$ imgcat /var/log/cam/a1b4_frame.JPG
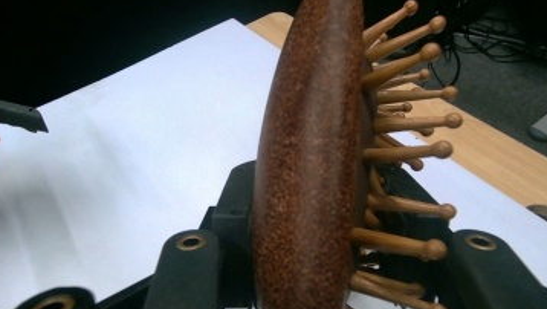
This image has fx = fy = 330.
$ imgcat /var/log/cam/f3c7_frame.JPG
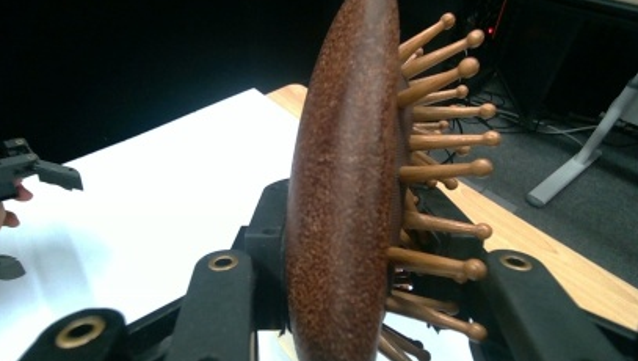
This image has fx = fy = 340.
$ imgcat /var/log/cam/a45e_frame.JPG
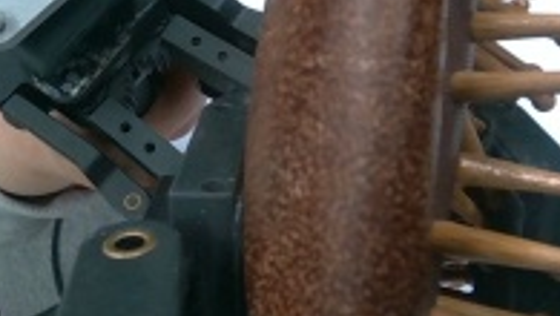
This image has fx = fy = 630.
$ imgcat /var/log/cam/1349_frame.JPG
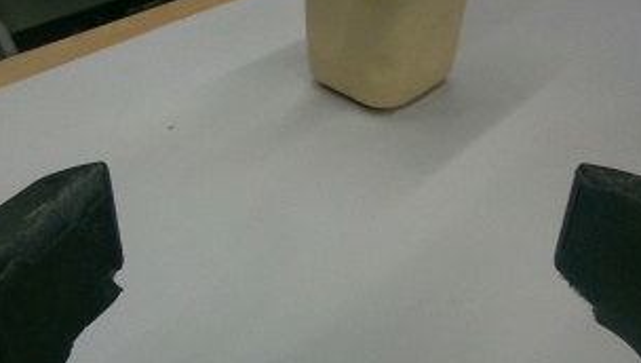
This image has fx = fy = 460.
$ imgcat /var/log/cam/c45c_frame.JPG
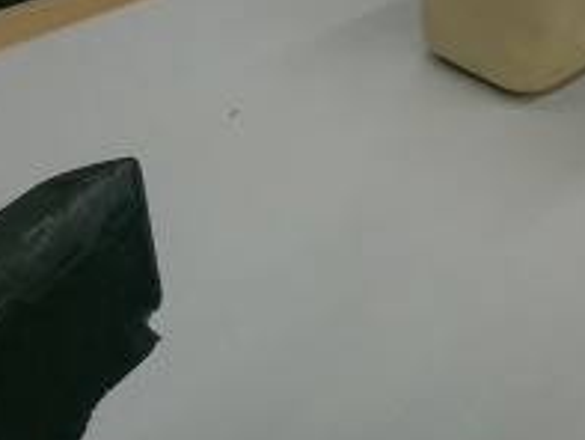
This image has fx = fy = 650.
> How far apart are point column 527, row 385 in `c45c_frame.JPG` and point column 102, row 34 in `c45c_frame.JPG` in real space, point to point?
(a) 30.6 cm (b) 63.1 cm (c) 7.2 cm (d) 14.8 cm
a
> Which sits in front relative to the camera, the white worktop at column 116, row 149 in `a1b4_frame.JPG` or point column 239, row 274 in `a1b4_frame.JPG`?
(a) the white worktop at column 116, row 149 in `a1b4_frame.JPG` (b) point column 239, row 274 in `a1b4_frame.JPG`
b
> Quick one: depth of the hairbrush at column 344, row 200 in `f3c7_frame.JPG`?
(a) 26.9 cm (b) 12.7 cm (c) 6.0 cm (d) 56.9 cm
c
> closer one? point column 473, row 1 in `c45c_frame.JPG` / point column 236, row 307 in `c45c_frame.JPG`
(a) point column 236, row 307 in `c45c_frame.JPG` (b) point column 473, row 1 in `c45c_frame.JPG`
a
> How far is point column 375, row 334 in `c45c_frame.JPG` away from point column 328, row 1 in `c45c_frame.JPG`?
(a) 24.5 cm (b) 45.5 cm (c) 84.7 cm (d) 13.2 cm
a
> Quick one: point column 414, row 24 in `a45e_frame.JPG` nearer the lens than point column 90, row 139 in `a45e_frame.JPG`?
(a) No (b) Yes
b
